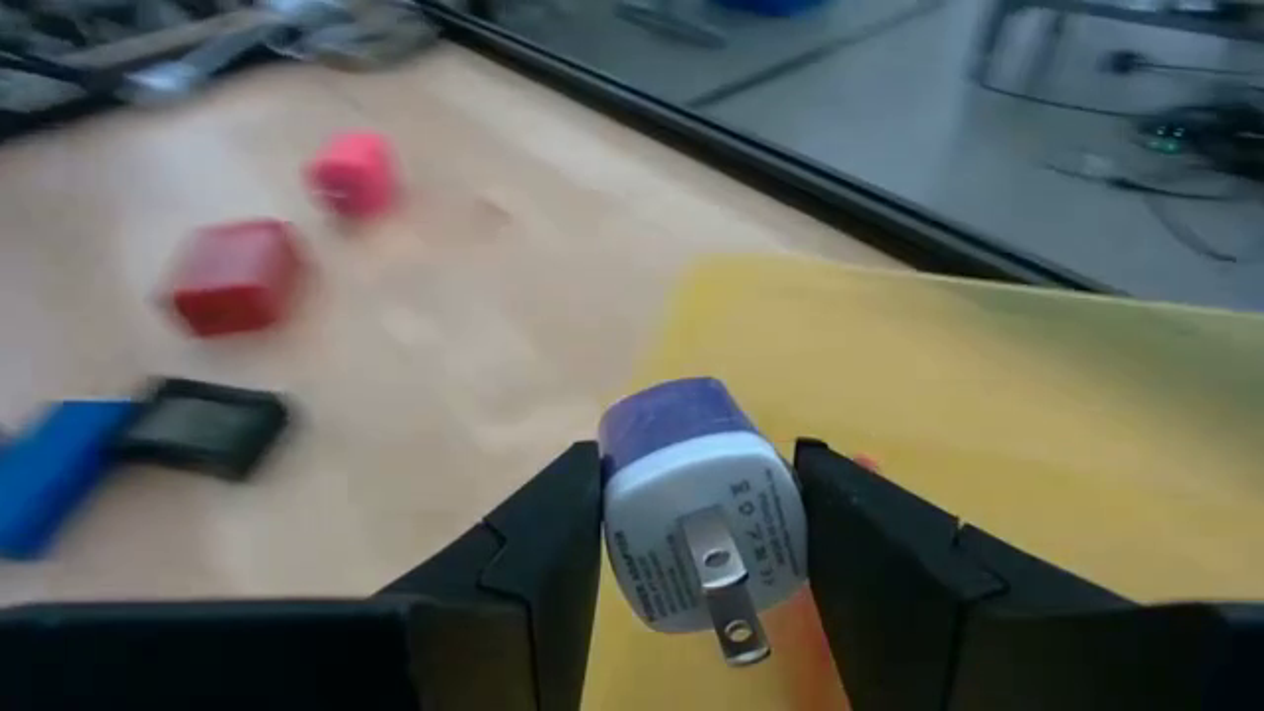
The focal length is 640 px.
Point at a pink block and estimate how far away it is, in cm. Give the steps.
Position in the image: (354, 172)
Opposite edges: (307, 176), (397, 176)
Size in the image = 397 - 307 = 90 px
True size: about 5.3 cm
Depth = focal length * true size / size in the image = 640 * 5.3 / 90 = 37.7 cm
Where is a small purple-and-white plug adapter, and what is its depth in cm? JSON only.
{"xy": [688, 502], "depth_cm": 9.2}
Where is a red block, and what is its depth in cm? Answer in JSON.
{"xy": [236, 275], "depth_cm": 29.1}
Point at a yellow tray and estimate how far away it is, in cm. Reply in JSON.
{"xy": [990, 395], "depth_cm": 20.8}
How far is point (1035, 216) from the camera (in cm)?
172.9
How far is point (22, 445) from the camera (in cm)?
24.0
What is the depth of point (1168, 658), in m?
0.038
